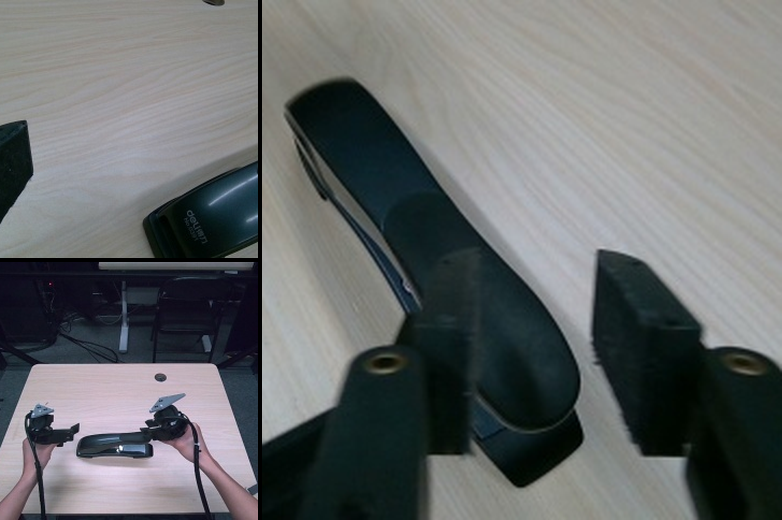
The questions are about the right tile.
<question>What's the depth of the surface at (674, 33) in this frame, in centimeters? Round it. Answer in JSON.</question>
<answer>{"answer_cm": 35}</answer>
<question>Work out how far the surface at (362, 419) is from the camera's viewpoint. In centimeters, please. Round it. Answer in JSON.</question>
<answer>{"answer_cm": 6}</answer>
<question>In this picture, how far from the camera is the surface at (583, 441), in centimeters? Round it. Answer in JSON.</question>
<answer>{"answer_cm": 22}</answer>
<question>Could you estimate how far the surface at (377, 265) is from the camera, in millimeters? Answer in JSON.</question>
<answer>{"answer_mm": 253}</answer>
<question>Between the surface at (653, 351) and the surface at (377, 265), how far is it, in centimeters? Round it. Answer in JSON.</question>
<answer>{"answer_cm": 20}</answer>
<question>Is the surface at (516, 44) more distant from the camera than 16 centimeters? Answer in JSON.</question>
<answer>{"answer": true}</answer>
